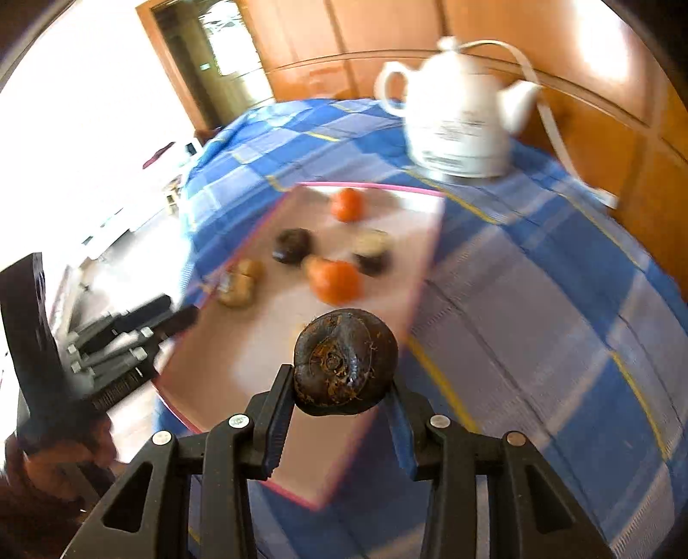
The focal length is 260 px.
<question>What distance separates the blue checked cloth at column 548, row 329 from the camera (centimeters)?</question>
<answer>That's 17.2cm.</answer>
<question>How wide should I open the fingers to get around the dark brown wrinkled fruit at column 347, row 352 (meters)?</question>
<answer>I'd estimate 0.043m.</answer>
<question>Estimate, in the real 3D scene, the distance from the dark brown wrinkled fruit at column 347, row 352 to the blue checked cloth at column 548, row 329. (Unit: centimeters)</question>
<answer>My estimate is 18.8cm.</answer>
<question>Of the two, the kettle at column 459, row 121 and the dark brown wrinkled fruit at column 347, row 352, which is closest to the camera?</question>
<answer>Going with the dark brown wrinkled fruit.</answer>
